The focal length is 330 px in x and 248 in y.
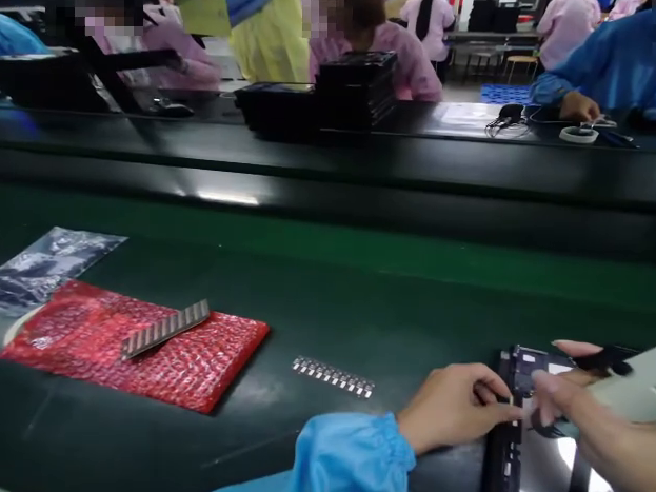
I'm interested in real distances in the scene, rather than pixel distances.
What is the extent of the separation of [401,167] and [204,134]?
2.079 ft

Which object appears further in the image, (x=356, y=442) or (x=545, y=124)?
(x=545, y=124)

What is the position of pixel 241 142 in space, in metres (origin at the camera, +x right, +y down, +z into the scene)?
(-0.245, -0.417, 1.059)

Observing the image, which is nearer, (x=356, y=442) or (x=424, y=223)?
(x=356, y=442)

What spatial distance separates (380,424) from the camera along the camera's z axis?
0.259 metres

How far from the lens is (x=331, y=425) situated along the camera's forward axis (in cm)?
26.8

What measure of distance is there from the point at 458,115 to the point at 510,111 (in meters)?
0.157

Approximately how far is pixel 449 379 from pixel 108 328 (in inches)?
16.82

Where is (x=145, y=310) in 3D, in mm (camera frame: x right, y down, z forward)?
(-235, 115, 493)

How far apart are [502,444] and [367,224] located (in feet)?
1.476

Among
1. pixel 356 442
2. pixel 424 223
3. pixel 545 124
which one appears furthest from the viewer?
pixel 545 124

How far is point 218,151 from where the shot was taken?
3.377ft

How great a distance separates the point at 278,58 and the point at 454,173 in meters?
1.212

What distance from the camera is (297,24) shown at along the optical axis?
153.1 centimetres

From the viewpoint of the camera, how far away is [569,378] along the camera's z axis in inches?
7.65

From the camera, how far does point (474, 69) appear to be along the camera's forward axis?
3396mm

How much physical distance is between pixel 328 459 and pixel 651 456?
19.9 cm

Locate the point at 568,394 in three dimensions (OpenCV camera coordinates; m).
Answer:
(0.150, 0.123, 0.178)

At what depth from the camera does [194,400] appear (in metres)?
0.361

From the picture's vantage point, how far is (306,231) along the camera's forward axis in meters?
0.603

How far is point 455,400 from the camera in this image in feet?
0.846

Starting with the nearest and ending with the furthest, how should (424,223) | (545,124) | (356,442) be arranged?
(356,442) < (424,223) < (545,124)

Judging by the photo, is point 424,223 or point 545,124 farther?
point 545,124
